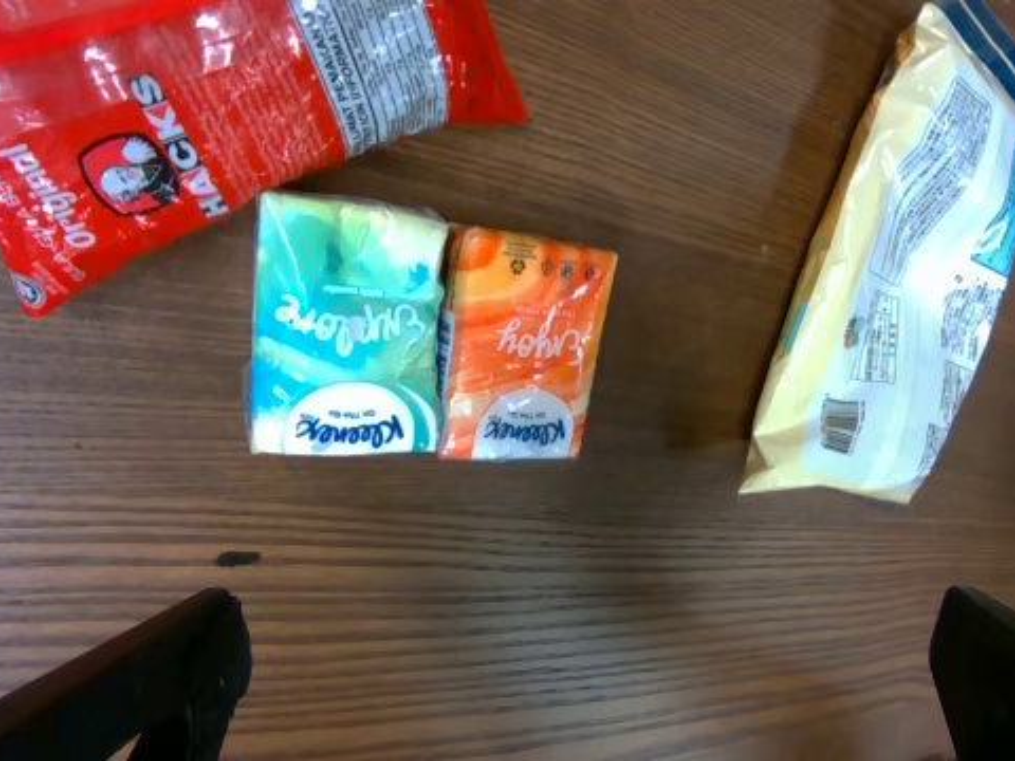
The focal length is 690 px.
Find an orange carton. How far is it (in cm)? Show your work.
Position in the image: (521, 328)
Edges: (509, 458), (535, 238)
Apparent size = √((535 − 509)² + (458 − 238)²) = 222 px
Physical size ≈ 7.3 cm
Depth = focal length × physical size ÷ apparent size = 690 × 7.3 ÷ 222 = 22.7 cm
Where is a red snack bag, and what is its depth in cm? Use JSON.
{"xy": [113, 117], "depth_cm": 14.7}
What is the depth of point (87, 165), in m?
0.147
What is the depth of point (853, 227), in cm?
27.7
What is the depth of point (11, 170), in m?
0.142
